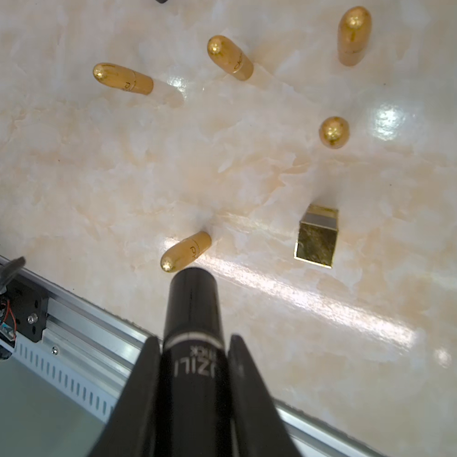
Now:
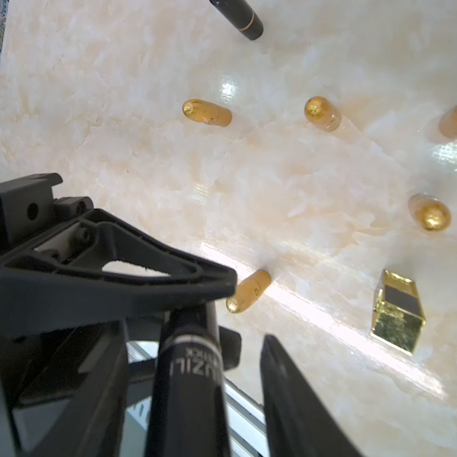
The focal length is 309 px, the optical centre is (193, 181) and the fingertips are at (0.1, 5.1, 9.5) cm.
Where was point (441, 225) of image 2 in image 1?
[339, 136]
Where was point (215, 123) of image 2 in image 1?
[134, 89]
